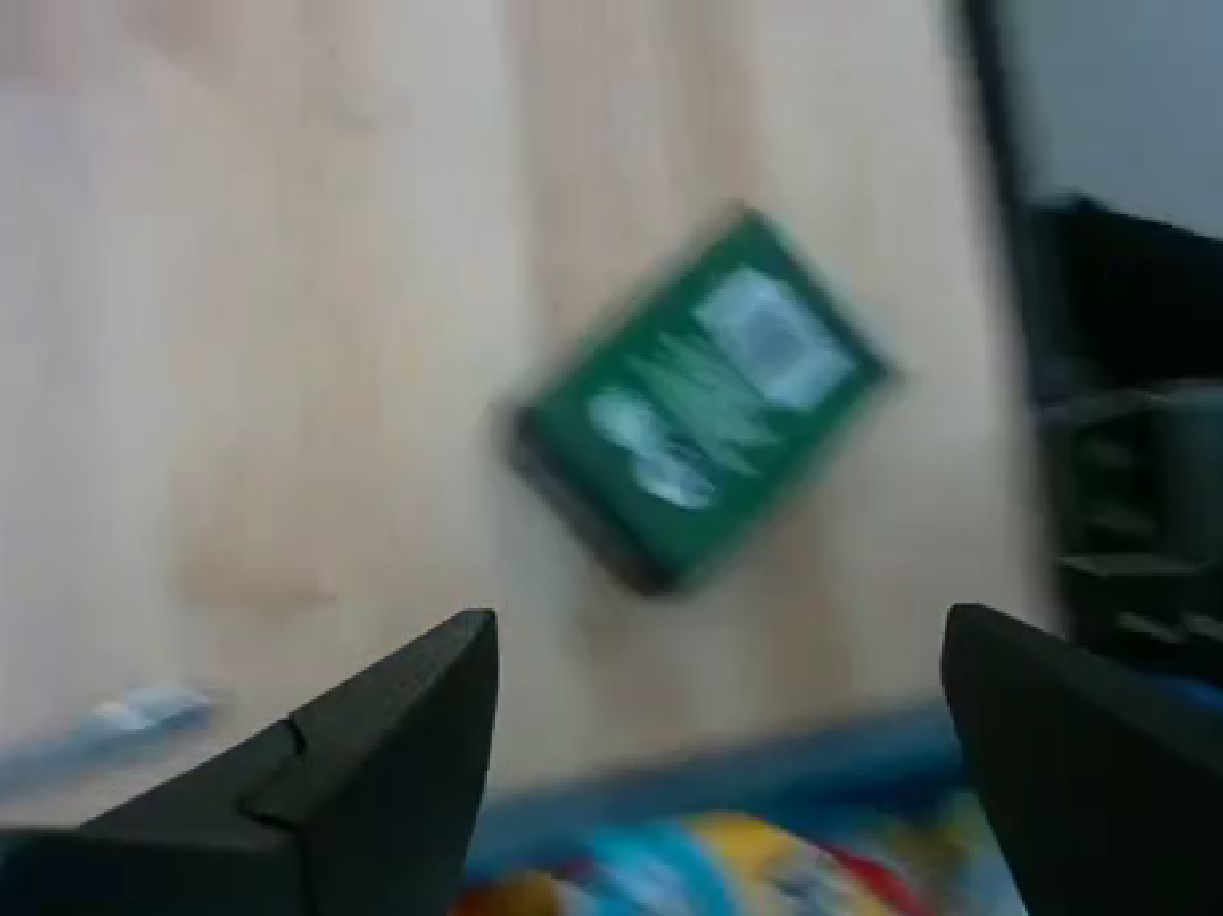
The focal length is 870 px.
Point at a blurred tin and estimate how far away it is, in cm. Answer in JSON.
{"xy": [699, 397], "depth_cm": 19.7}
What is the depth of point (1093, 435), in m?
0.23
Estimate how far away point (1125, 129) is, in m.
0.27
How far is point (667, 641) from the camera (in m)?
0.22
